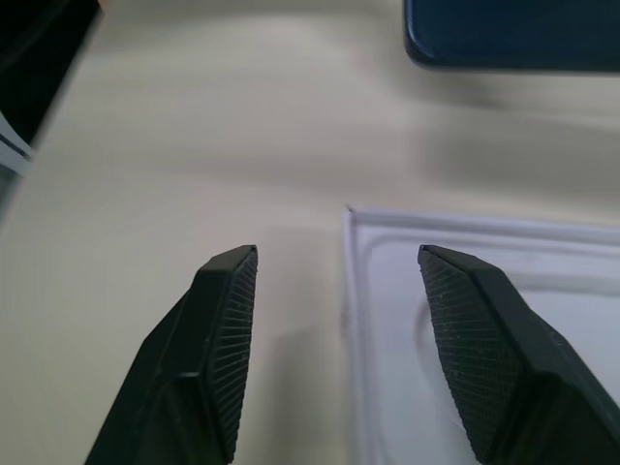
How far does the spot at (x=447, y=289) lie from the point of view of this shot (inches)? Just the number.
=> 3.3
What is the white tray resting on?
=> A pale, cream-coloured tabletop
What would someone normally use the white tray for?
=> It is normally used for holding or carrying things.
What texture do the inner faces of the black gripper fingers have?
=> Ridged, with parallel grooves
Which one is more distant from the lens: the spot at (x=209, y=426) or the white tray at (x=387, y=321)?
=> white tray at (x=387, y=321)
